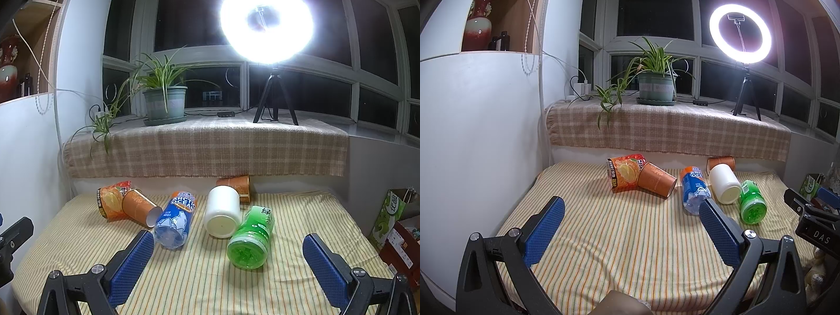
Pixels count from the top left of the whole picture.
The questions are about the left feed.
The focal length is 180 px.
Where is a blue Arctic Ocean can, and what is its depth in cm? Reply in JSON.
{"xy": [175, 222], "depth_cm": 30.1}
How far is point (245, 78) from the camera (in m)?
1.034
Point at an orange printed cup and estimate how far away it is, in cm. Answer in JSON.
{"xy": [138, 207], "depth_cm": 35.5}
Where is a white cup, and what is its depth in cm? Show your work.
Position in the image: (222, 211)
Endpoints: (205, 208), (241, 215)
Apparent span = √((241 - 205)² + (215 - 208)²) = 37 px
Actual span ≈ 7.0 cm
Depth = focal length × actual span / apparent span = 180 × 7.0 / 37 = 34.1 cm
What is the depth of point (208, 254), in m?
0.310
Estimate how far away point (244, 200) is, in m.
0.443
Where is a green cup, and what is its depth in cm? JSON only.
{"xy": [251, 239], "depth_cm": 25.5}
